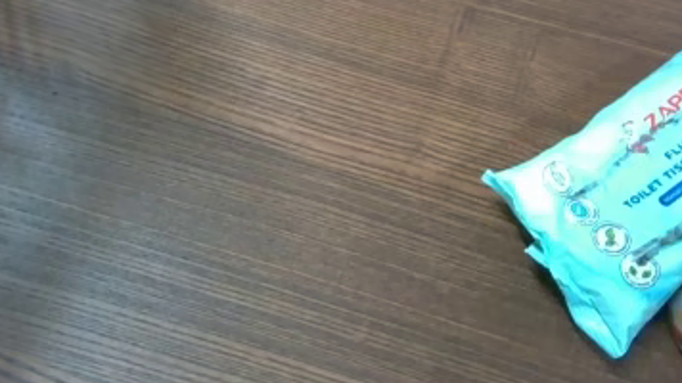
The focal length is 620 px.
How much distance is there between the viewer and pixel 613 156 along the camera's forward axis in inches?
10.10

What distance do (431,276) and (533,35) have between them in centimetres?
13.1

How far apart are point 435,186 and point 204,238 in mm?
103

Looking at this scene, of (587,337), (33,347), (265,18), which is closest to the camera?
(33,347)

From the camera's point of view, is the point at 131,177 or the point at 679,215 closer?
the point at 679,215

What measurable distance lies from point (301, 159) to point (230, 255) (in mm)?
53

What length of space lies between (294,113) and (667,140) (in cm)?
15.4

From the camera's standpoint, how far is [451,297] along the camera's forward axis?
26.2 cm

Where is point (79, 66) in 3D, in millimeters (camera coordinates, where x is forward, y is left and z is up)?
(283, 122, 59)

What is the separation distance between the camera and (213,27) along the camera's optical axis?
11.64 inches

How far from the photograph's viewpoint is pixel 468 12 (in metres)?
0.310

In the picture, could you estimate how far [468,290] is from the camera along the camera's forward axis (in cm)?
26.4

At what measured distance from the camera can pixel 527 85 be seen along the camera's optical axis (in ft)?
0.979

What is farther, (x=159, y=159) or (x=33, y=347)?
(x=159, y=159)

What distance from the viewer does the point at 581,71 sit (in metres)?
0.304

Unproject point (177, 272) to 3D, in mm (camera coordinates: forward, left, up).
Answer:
(256, 69, -34)

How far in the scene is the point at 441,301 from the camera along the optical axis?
26.1 centimetres

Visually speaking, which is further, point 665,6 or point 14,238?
point 665,6

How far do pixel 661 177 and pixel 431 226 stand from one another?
9.1cm

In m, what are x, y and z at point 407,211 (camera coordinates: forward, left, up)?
(0.273, -0.028, -0.009)

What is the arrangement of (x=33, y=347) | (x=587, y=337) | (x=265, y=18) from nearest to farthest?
(x=33, y=347)
(x=587, y=337)
(x=265, y=18)

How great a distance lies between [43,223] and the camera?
25.7 cm

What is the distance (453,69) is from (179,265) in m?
0.155
